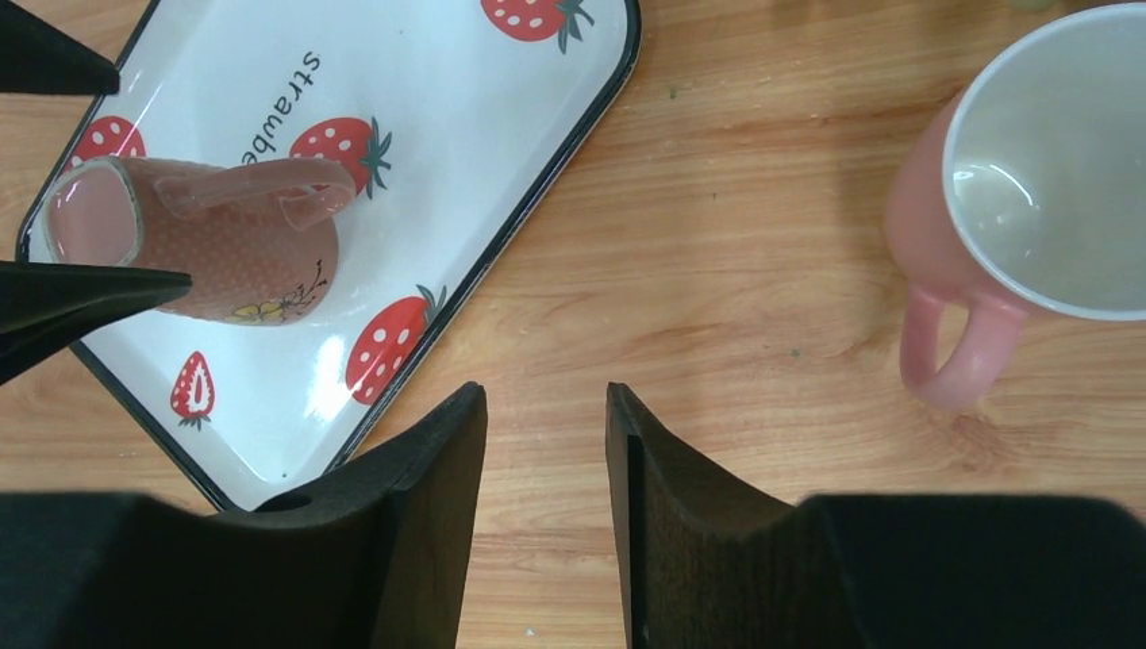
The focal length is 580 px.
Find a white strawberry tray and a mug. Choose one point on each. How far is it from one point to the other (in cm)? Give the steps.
White strawberry tray: at (483, 80), depth ≈ 30.1 cm
Mug: at (233, 226), depth ≈ 25.8 cm
Difference in the image plane ≈ 13.4 cm
Depth difference = 30.1 − 25.8 = 4.3 cm
Distance = √(difference in the image plane² + depth difference²) = √(13.4² + 4.3²) = 14.1 cm
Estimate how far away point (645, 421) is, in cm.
11.3
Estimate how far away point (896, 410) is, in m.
0.26
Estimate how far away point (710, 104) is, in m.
0.28
